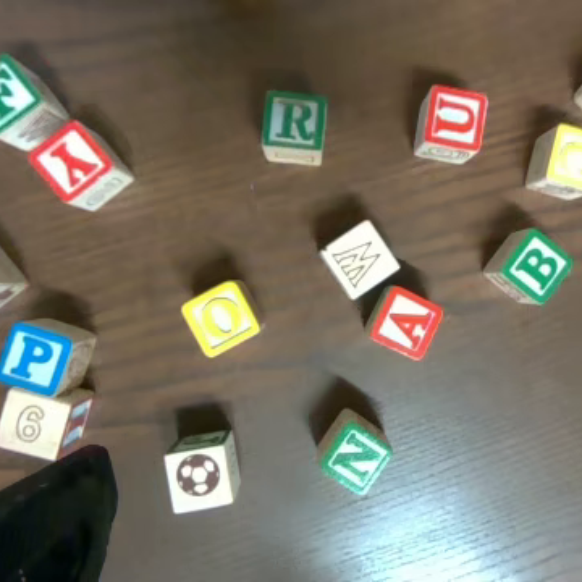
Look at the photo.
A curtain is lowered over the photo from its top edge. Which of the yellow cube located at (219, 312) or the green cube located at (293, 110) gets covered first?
the green cube
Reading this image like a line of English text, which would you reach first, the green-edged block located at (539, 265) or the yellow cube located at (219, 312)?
the yellow cube
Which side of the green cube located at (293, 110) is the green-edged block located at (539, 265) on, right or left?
right
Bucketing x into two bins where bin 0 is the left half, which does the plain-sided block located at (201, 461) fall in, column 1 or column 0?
column 0
